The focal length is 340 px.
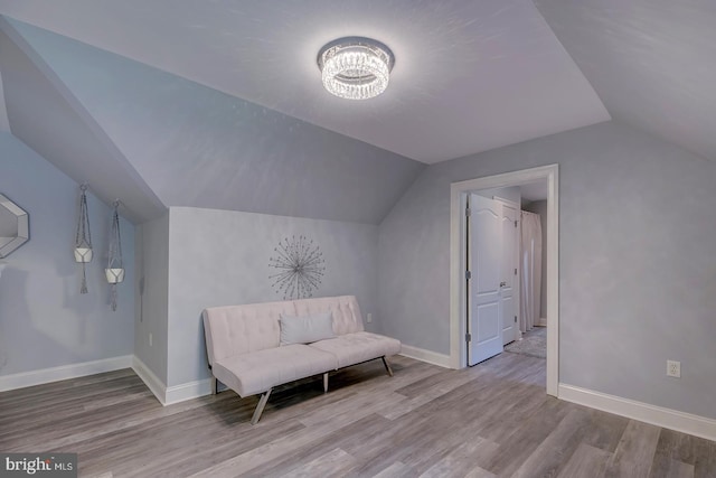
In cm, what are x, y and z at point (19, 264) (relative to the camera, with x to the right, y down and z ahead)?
(-326, 25, 323)

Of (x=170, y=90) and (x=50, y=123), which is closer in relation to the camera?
(x=170, y=90)

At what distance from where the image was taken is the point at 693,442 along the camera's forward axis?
2.28m

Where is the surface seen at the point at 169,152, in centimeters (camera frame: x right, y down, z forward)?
(-142, -65, 253)

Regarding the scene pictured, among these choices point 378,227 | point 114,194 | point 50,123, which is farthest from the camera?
point 378,227

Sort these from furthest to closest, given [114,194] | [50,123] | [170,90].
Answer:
[114,194] → [50,123] → [170,90]

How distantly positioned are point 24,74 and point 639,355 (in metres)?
4.69

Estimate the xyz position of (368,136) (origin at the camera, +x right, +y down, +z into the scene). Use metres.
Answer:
(0.10, -0.96, 3.14)

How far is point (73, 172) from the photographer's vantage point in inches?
131

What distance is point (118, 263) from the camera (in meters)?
3.73

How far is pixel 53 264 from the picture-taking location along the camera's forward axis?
339 centimetres

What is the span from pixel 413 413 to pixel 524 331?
3704mm

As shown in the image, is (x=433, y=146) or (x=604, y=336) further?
(x=433, y=146)

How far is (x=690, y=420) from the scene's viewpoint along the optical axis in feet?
7.82

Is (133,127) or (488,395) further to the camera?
(488,395)

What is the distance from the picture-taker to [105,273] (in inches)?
143

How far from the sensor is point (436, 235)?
13.0 ft

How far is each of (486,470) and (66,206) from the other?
14.4 ft

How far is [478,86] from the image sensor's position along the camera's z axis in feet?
7.22

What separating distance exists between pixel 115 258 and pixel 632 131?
508 cm

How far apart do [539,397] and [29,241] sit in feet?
16.5

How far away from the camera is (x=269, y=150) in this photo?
9.54ft

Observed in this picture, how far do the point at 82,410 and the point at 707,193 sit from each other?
503cm
